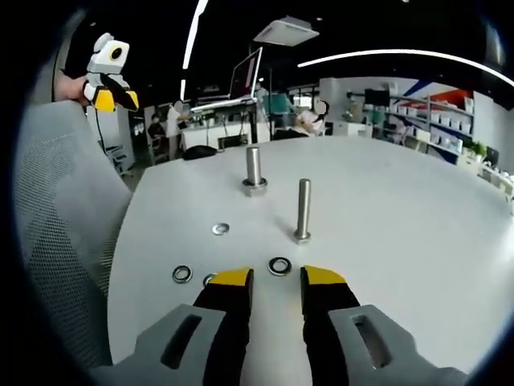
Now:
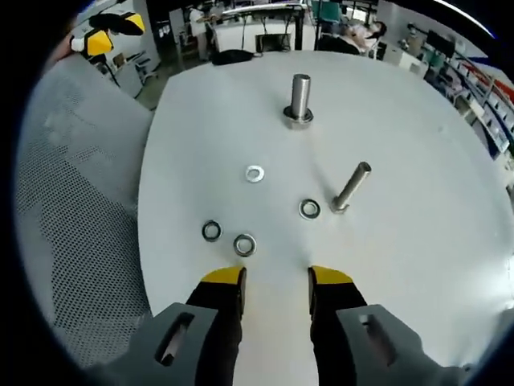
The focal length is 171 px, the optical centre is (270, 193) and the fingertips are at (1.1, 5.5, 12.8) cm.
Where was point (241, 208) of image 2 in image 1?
[210, 254]
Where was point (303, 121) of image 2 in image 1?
[259, 186]
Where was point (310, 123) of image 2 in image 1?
[266, 187]
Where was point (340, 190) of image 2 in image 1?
[296, 222]
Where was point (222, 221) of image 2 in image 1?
[191, 265]
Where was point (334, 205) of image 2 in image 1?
[296, 236]
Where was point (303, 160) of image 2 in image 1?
[262, 214]
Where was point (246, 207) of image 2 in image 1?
[214, 253]
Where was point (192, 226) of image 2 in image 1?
[162, 271]
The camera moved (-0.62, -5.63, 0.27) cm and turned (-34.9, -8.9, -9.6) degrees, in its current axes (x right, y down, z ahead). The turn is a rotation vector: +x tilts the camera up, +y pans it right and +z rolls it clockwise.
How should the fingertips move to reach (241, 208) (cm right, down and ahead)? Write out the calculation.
In image 1: (210, 254)
Lens distortion: small
Without the rotation = (210, 254) rotated by (34.9, 8.9, 9.6) degrees = (239, 138)
Parallax in y = 138 - 208 = -70 px
Pixels from centre = 138 - 193 = -55 px
Depth = (focal length · move down - pixels from centre · move ahead) / parallax = (171 · (-5.63) - (-55) · 0.27) / (-70) = (-962.73 - (-14.85)) / (-70) = -947.88 / (-70) = 13.5 cm
Right of the camera = (x - centre x) · depth / focal length = (241 - 270) · 13.5 / 171 = -2.3 cm
Down from the camera = (y - centre y) · depth / focal length = (208 - 193) · 13.5 / 171 = 1.2 cm
Offset = (right, down, depth) - fingertips = (-2.3, 1.2, 13.5) - (1.1, 5.5, 12.8) = (-3.4, -4.3, 0.7) cm
Between the fingers? no
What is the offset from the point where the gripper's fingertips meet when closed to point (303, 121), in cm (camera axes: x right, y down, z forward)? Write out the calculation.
In image 1: (259, 186)
Lens distortion: too large to triangulate
Depth by eye ≈ 17.7 cm
Right of the camera ≈ 3.6 cm
Down from the camera ≈ -8.1 cm
Offset = (right, down, depth) - fingertips = (3.6, -8.1, 17.7) - (1.1, 5.5, 12.8) = (2.5, -13.6, 4.9) cm
Between the fingers? no
